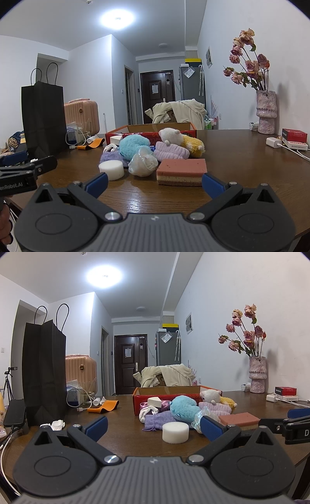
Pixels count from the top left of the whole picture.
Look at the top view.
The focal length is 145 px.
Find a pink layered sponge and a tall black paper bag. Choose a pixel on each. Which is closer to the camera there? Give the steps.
Pink layered sponge: at (181, 171), depth ≈ 26.6 cm
Tall black paper bag: at (43, 118), depth ≈ 43.9 cm
Comparison: 26.6 < 43.9
Answer: pink layered sponge
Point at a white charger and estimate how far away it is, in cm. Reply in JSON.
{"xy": [273, 142], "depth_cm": 40.2}
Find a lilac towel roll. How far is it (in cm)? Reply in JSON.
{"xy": [171, 153], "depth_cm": 35.5}
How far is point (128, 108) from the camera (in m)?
4.00
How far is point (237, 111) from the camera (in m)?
1.25
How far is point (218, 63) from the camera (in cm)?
164.2
